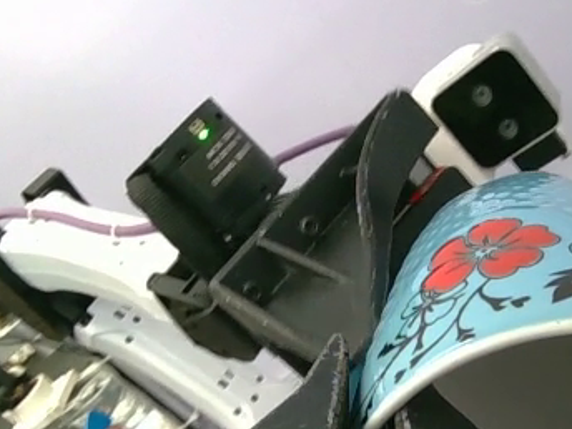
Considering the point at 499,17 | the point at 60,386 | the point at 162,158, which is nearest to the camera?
the point at 162,158

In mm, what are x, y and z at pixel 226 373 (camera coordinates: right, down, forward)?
(-50, 137, 563)

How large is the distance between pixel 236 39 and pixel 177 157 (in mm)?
498

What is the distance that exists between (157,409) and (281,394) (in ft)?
1.77

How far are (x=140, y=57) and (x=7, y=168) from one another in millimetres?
212

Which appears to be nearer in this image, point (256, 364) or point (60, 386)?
point (256, 364)

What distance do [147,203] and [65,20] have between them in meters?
0.53

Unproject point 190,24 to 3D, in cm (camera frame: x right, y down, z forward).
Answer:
(-10.2, -20.7, 76.0)

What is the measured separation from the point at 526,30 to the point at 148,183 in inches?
23.35

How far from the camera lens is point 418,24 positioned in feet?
2.45

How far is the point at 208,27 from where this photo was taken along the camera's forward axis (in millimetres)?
761

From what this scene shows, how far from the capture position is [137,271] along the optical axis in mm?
438

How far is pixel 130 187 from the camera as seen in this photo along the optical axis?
30.6 cm

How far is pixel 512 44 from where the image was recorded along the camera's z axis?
26.2 centimetres

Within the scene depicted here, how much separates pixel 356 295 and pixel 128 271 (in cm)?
29.6

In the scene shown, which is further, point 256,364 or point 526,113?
point 256,364

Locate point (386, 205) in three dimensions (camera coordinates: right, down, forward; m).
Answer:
(0.033, -0.003, 0.210)

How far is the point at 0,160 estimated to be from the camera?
2.707 feet

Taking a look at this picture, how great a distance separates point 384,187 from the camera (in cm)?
21.5

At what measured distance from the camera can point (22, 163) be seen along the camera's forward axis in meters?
0.82

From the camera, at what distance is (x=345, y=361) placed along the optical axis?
0.13 metres

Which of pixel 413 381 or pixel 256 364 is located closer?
pixel 413 381

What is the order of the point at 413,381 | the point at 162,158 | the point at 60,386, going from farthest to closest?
the point at 60,386 > the point at 162,158 > the point at 413,381
